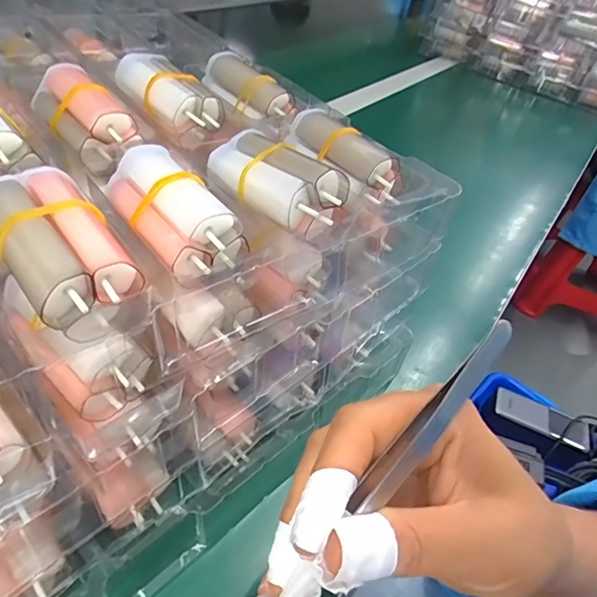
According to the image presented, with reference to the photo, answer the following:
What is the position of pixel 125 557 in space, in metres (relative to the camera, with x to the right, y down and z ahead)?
(-0.074, 0.110, 0.204)

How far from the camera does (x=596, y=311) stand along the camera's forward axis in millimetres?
1501

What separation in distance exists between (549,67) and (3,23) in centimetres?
85.8

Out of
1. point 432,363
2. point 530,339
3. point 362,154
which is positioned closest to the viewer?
point 362,154

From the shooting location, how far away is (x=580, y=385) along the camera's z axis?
1.515 meters

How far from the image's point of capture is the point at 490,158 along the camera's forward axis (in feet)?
2.925

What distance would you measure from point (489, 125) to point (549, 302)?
0.816 metres

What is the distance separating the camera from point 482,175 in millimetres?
911

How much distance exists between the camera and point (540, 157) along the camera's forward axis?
2.820 feet

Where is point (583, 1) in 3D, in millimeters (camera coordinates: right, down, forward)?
(493, -515, 829)

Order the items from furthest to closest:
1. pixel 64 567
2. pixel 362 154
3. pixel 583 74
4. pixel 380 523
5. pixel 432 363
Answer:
1. pixel 583 74
2. pixel 432 363
3. pixel 362 154
4. pixel 64 567
5. pixel 380 523

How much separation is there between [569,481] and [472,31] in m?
0.751

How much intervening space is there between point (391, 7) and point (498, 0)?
1238 mm

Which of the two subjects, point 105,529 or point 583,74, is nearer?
point 105,529

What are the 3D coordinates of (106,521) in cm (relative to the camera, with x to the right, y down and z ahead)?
(-8.3, 9.7, 20.8)

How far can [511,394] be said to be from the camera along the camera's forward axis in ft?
2.142

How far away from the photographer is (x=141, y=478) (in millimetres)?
222

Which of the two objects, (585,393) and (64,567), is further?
(585,393)

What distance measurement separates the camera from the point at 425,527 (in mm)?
152

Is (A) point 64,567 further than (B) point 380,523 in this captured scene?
Yes

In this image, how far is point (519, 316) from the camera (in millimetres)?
1529

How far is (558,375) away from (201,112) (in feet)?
5.126

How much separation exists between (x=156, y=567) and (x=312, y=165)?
19.2cm
